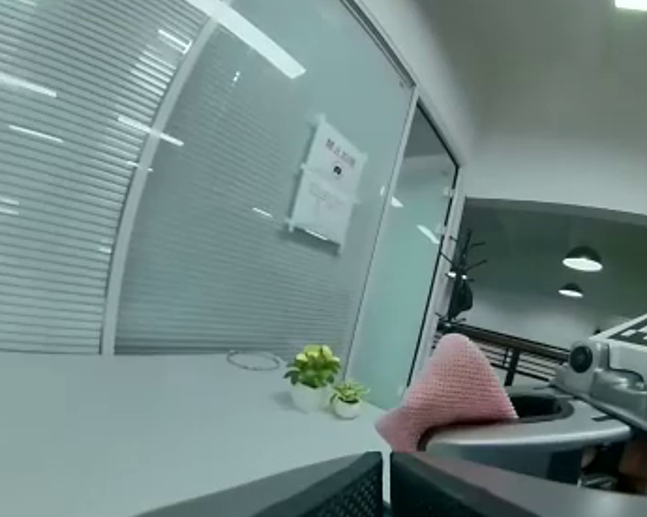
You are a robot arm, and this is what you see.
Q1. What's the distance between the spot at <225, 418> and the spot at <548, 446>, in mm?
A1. ~554 mm.

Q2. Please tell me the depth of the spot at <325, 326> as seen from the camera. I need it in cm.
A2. ~126.6 cm.

